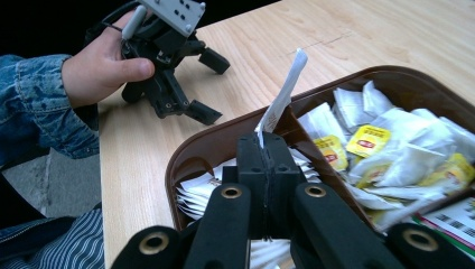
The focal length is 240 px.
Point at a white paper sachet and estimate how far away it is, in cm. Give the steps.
Pixel: (376, 103)
Edges: (363, 90), (382, 112)
Size in pixels = sqrt((382 - 363)^2 + (112 - 90)^2) = 29 px
True size ≈ 2.8 cm
Depth = focal length * true size / size in pixels = 240 * 2.8 / 29 = 23.2 cm
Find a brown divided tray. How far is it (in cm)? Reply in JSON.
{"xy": [415, 92], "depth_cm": 23.3}
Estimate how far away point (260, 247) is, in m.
0.16
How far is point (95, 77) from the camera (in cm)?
25.2
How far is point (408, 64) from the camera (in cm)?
32.0
